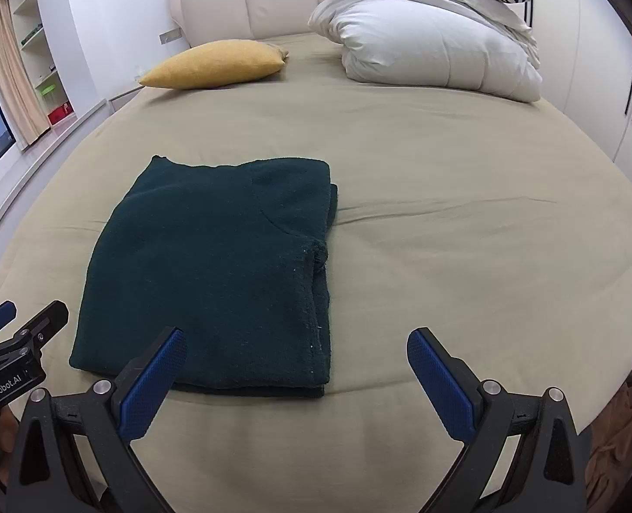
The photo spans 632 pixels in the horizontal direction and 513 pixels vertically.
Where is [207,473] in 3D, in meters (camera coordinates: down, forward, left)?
(0.151, 0.130, 0.072)

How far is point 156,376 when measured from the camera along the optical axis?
0.078 metres

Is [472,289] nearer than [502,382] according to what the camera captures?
No

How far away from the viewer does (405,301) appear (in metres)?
0.205

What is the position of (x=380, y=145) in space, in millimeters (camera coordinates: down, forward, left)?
(-152, 341, -89)

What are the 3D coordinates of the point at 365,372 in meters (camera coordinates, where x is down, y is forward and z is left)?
(0.081, 0.175, -0.036)

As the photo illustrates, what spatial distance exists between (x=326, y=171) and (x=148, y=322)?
0.719 feet

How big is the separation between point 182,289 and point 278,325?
0.280 feet

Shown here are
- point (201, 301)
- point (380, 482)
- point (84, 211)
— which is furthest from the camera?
point (84, 211)

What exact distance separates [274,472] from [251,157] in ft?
1.157

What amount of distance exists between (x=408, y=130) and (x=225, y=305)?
36.4 centimetres

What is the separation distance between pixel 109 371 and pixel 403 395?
227 mm

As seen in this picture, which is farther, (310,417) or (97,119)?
(97,119)

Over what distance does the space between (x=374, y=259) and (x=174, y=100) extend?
0.710 metres

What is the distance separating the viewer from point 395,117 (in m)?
0.399

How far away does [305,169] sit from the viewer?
10.59 inches

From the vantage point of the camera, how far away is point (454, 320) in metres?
0.191

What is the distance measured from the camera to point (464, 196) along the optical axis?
0.904 ft

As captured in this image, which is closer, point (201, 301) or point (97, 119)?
point (201, 301)

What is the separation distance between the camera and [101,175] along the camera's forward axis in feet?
1.221

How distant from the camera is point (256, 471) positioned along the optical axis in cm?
13.3

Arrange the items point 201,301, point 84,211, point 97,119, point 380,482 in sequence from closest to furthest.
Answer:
point 380,482 → point 201,301 → point 84,211 → point 97,119

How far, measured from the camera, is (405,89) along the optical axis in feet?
1.608
